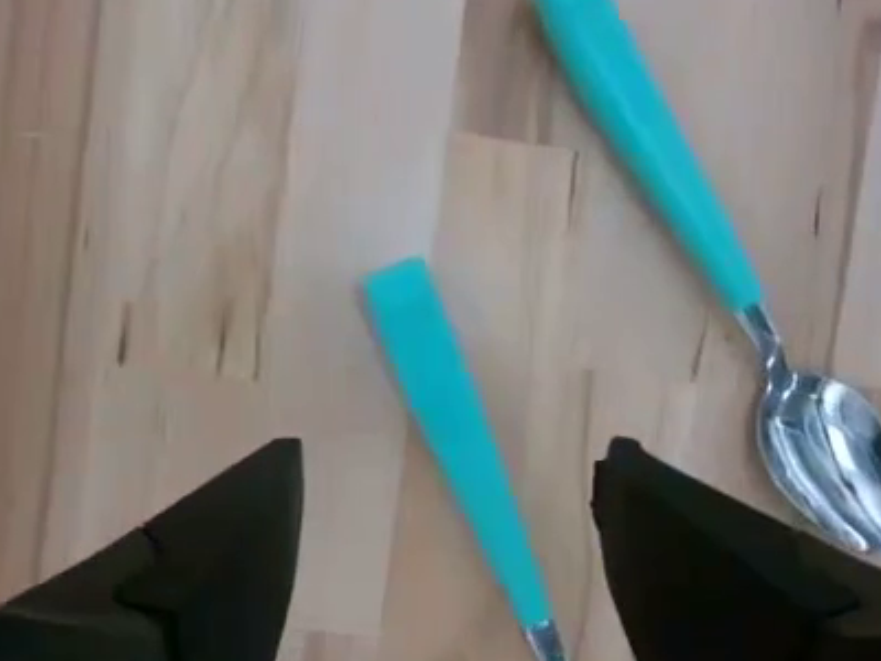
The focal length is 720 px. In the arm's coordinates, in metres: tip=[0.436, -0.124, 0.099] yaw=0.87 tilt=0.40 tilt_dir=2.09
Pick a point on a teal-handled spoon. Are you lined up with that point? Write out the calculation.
Teal-handled spoon: pixel (439, 402)
Where the gripper would land: (355, 416)
Error right in the image ≈ 0.020 m
Error up in the image ≈ 0.005 m
Image right, in the arm's axes = (cos(yaw), sin(yaw)) = (cos(0.87), sin(0.87)) = (0.645, 0.764)
Image up, in the arm's axes = (-sin(yaw), cos(yaw)) = (-0.764, 0.645)
Move = error right × image right + error up × image up = 0.020 × (0.645, 0.764) + 0.005 × (-0.764, 0.645) = (0.009, 0.019) m
Target = tip + move = (0.436, -0.124) + (0.009, 0.019) = (0.445, -0.105) m
Distance to move = √(0.009² + 0.019²) = 0.021 m
Lined up (within 0.02 m)? 0.021 ≥ 0.02, so no
